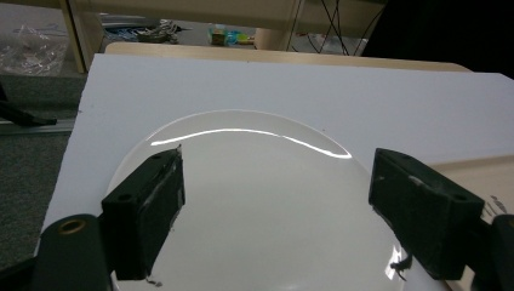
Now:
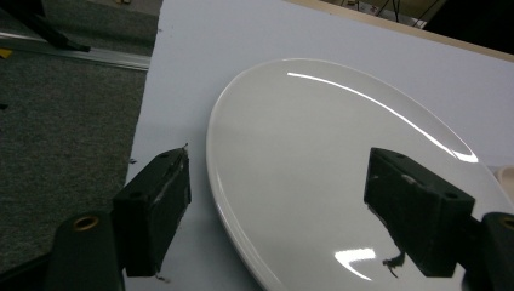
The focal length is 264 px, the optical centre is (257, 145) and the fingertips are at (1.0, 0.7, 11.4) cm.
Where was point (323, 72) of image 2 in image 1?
[237, 119]
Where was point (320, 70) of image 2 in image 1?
[234, 120]
